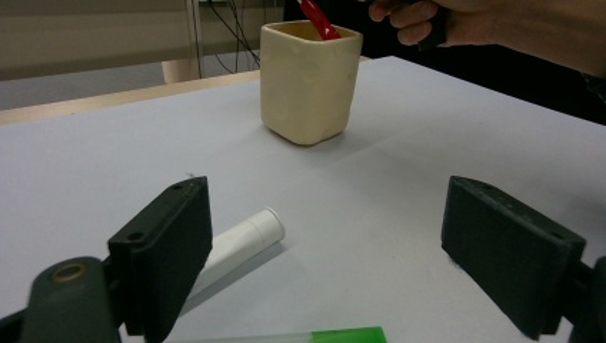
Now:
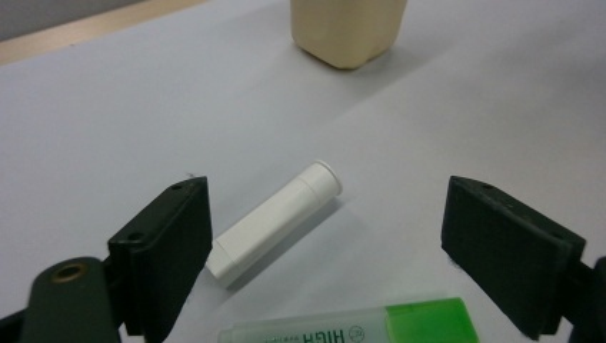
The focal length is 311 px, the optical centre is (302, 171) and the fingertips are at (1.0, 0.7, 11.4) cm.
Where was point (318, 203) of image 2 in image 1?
[262, 243]
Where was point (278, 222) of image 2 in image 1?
[222, 254]
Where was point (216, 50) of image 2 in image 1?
[196, 125]
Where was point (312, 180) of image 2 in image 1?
[259, 222]
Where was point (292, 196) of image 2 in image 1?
[238, 234]
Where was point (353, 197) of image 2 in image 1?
[295, 244]
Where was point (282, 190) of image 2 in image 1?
[231, 229]
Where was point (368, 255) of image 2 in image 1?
[303, 291]
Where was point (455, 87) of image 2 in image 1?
[394, 164]
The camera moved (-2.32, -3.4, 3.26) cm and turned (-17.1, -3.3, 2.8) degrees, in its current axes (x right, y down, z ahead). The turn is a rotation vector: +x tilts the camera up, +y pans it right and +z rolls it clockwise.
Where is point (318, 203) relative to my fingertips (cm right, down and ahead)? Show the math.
Match in image 1: (262, 243)
Lens distortion: small
Without the rotation = (262, 243) rotated by (17.1, 3.3, -2.8) degrees = (282, 150)
Parallax in y = 150 - 203 = -53 px
Pixels from centre = 150 - 171 = -21 px
Depth = (focal length × move down - pixels from centre × move ahead) / parallax = (311 × (-3.4) - (-21) × 3.26) / (-53) = (-1057.4 - (-68.46)) / (-53) = -988.94 / (-53) = 18.7 cm
Right of the camera = (x - centre x) × depth / focal length = (318 - 302) × 18.7 / 311 = 1.0 cm
Down from the camera = (y - centre y) × depth / focal length = (203 - 171) × 18.7 / 311 = 1.9 cm
From the fingertips = (right, down, depth) - fingertips = (1.0, 1.9, 18.7) - (1.0, 0.7, 11.4) = (0.0, 1.2, 7.3) cm
Would closing now pinch that exact spot? no
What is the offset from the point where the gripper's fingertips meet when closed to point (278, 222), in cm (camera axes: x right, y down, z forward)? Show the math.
Match in image 1: (222, 254)
Lens distortion: small
Without the rotation = (222, 254) rotated by (17.1, 3.3, -2.8) degrees = (245, 162)
Parallax in y = 162 - 222 = -60 px
Pixels from centre = 162 - 171 = -9 px
Depth = (focal length × move down - pixels from centre × move ahead) / parallax = (311 × (-3.4) - (-9) × 3.26) / (-60) = (-1057.4 - (-29.34)) / (-60) = -1028.06 / (-60) = 17.1 cm
Right of the camera = (x - centre x) × depth / focal length = (278 - 302) × 17.1 / 311 = -1.3 cm
Down from the camera = (y - centre y) × depth / focal length = (222 - 171) × 17.1 / 311 = 2.8 cm
From the fingertips = (right, down, depth) - fingertips = (-1.3, 2.8, 17.1) - (1.0, 0.7, 11.4) = (-2.3, 2.1, 5.7) cm
Would closing now pinch that exact spot? no
